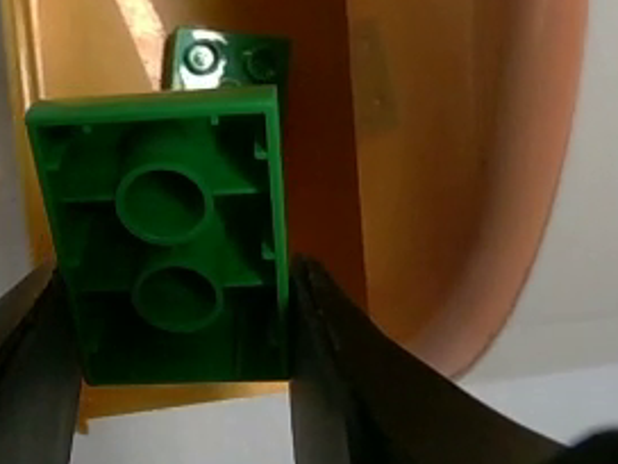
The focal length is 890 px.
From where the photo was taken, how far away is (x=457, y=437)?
7.8 centimetres

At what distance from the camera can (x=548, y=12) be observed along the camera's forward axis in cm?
11.6

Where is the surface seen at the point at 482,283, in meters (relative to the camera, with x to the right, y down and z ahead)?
(0.027, 0.008, 0.141)

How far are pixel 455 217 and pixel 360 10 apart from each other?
5.3 cm

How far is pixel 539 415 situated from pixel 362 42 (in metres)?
0.262

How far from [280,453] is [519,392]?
10.6 cm

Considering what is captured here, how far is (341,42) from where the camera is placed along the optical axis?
0.248 m

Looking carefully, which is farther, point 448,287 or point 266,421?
point 266,421

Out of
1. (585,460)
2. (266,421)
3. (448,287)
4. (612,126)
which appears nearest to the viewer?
(585,460)

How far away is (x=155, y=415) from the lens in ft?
1.177

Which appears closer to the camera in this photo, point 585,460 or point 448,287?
point 585,460

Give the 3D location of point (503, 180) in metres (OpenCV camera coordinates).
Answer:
(0.028, -0.008, 0.130)

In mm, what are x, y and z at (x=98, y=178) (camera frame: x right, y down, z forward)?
(-30, -8, 124)

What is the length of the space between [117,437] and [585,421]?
0.658ft

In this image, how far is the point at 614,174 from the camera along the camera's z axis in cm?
12.7

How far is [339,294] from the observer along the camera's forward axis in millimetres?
124

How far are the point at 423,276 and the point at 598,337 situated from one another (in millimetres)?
32

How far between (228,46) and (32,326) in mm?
141

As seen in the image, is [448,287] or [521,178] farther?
[448,287]

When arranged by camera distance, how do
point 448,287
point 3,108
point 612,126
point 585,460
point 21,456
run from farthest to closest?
point 3,108, point 448,287, point 612,126, point 21,456, point 585,460

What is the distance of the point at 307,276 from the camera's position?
132 millimetres

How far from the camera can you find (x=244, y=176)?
12.5cm

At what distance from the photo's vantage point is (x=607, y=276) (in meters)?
0.142
